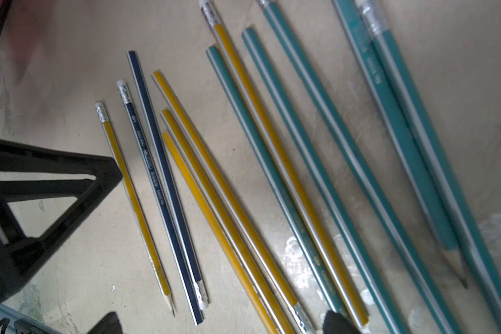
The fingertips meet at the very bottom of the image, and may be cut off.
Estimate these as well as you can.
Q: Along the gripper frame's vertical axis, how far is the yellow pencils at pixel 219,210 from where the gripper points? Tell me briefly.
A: I'd say 0.002 m up.
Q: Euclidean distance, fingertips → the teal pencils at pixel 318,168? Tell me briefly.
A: I'd put it at 0.082 m.
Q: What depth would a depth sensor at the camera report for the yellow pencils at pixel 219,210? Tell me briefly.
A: 0.164 m, roughly.
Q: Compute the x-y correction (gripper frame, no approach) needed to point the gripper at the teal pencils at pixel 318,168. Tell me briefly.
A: Move 0.047 m to the right and 0.040 m up.
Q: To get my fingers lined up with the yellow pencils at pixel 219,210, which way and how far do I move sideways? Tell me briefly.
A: It comes to 0.003 m to the left.
